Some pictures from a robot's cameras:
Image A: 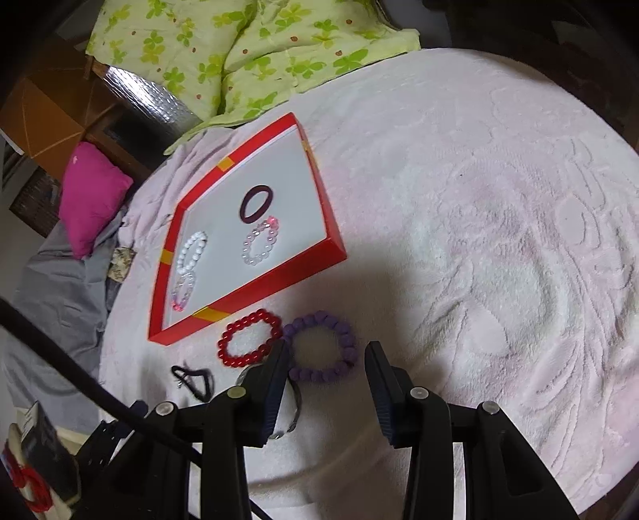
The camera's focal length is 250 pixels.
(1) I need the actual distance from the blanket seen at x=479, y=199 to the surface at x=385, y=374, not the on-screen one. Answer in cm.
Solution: About 15.1cm
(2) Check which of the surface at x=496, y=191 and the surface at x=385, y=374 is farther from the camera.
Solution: The surface at x=496, y=191
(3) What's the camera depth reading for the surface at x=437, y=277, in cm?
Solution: About 14.8cm
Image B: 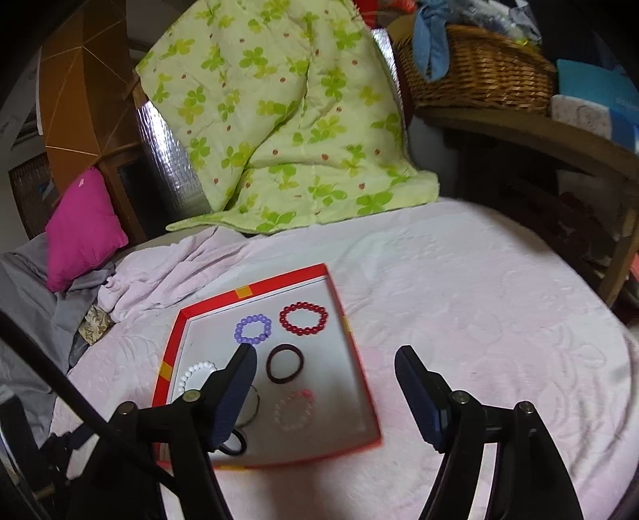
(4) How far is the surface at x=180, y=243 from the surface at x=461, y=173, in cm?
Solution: About 102.4cm
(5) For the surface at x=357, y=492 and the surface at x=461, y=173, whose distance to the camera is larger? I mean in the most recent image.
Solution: The surface at x=461, y=173
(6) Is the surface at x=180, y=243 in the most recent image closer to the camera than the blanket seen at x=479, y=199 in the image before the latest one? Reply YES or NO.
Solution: NO
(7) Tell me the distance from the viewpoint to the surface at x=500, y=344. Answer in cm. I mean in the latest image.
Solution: About 23.1cm
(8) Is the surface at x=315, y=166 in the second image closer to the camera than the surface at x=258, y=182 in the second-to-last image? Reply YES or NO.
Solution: NO
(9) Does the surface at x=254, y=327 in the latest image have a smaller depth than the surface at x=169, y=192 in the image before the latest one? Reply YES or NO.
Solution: YES
